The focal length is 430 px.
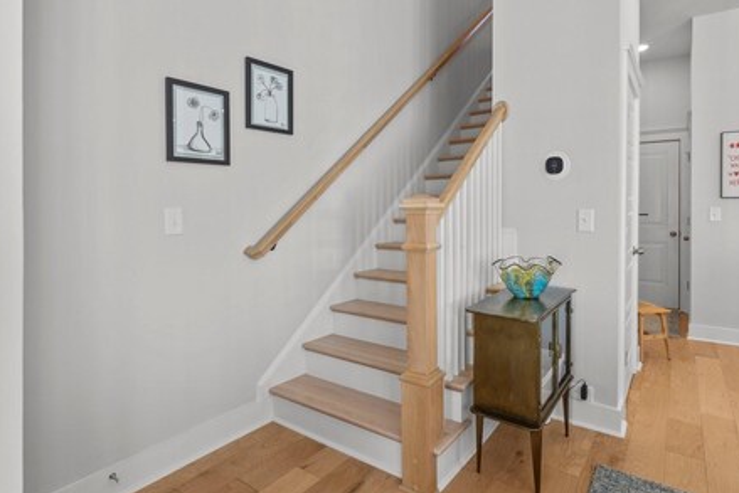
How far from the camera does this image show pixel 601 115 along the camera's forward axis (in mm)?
2127

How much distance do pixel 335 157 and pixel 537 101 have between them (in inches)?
50.6

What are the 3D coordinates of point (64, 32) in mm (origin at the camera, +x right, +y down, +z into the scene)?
(-1138, -817, 1703)

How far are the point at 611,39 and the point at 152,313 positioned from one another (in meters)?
2.58

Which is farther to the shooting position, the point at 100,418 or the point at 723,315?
the point at 723,315

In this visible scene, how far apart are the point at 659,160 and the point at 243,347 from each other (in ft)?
15.1

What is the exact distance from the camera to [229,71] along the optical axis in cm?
219

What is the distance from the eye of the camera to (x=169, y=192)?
2.04m

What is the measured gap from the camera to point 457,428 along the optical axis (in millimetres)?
2018

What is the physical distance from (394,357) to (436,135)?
214cm

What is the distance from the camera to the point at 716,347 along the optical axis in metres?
3.44

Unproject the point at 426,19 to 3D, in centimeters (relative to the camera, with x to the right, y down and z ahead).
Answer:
(50, -195, 352)

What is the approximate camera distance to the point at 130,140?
1905mm

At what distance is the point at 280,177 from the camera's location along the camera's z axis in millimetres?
2493

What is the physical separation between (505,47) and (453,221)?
3.98 ft

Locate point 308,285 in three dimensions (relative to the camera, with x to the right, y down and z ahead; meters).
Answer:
(-0.35, 0.22, 2.71)

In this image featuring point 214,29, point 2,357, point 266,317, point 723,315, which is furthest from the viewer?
point 723,315

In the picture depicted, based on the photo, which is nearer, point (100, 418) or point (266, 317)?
point (100, 418)

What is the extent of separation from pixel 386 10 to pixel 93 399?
9.49 ft

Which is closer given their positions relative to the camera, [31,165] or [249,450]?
[31,165]

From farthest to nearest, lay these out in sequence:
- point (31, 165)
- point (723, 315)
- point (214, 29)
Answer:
point (723, 315)
point (214, 29)
point (31, 165)

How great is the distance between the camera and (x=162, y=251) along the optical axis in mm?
2059

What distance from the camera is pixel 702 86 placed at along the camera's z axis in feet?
11.3
